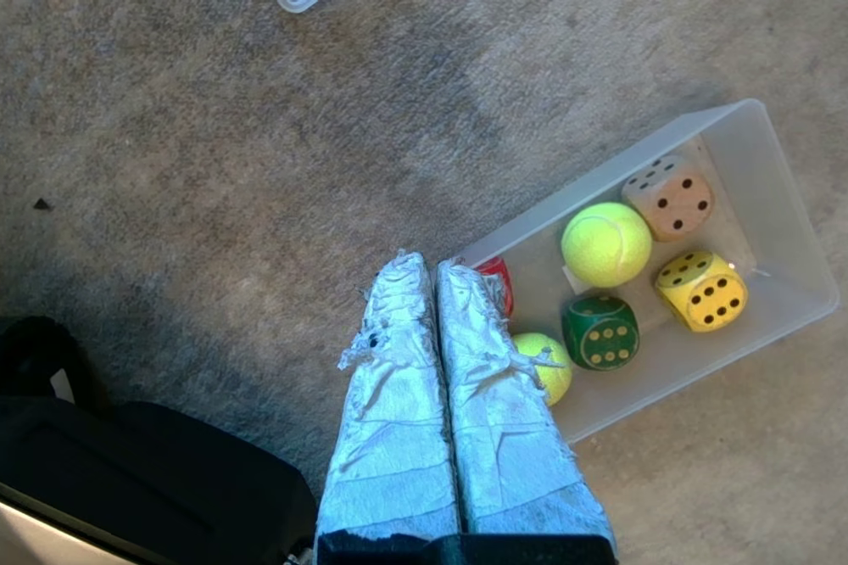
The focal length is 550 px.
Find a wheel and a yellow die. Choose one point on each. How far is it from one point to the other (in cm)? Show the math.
Wheel: pixel (0, 355), depth ≈ 40.8 cm
Yellow die: pixel (701, 289), depth ≈ 41.7 cm
Difference across the image ≈ 53.4 cm
Depth difference = 41.7 - 40.8 = 0.9 cm
Total distance = √(difference across the image² + depth difference²) = √(53.4² + 0.9²) = 53.4 cm
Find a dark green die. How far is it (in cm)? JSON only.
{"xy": [599, 331], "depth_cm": 42.9}
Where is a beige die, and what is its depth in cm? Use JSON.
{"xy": [668, 196], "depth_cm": 39.2}
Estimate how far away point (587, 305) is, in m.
0.446
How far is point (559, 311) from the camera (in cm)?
47.8
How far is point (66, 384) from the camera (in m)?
0.480
